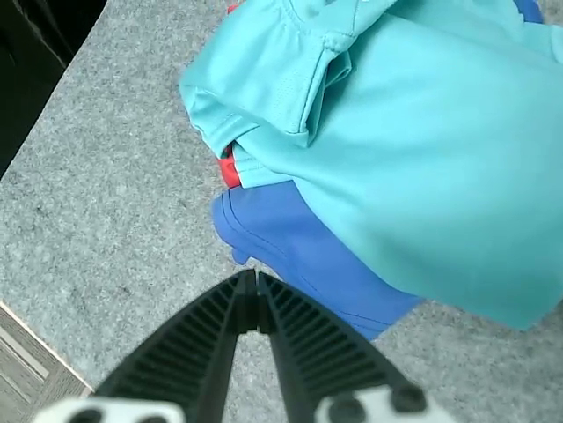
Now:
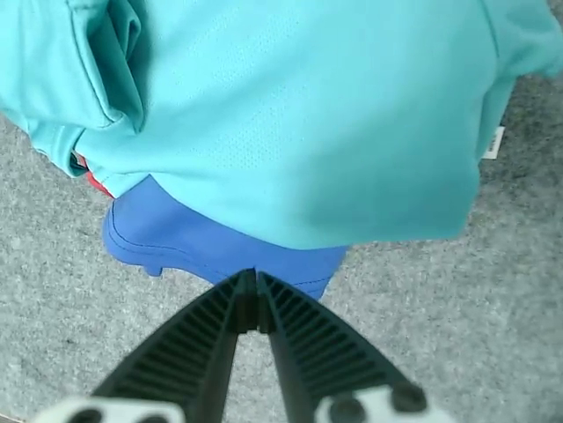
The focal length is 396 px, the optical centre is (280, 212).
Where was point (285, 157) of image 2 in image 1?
[424, 209]
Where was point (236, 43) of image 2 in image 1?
[421, 115]
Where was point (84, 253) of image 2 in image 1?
[176, 221]
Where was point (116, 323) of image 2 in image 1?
[175, 291]
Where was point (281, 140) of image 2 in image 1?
[427, 196]
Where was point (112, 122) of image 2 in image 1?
[298, 132]
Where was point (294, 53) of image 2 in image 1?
[465, 139]
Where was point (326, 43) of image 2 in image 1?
[493, 142]
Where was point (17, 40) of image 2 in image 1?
[254, 46]
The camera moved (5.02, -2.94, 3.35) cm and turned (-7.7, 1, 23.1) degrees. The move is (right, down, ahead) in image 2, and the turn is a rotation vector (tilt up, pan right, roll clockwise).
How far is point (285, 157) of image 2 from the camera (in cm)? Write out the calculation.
Match in image 1: (424, 209)
Lens distortion: small
Corrected for the turn = (424, 209) rotated by (7.7, -1, -23.1) degrees = (396, 101)
Disparity in x = 396 - 285 = 111 px
Pixels from centre = 396 - 280 = 116 px
Depth = (focal length * move right - pixels from centre * move ahead) / disparity = (396 * 5.02 - 116 * 3.35) / 111 = (1987.92 - 388.6) / 111 = 1599.32 / 111 = 14.4 cm
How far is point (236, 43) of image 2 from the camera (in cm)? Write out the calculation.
Match in image 1: (421, 115)
Lens distortion: small
Corrected for the turn = (421, 115) rotated by (7.7, -1, -23.1) degrees = (358, 9)
Disparity in x = 358 - 236 = 122 px
Pixels from centre = 358 - 280 = 78 px
Depth = (focal length * move right - pixels from centre * move ahead) / disparity = (396 * 5.02 - 78 * 3.35) / 122 = (1987.92 - 261.3) / 122 = 1726.62 / 122 = 14.2 cm
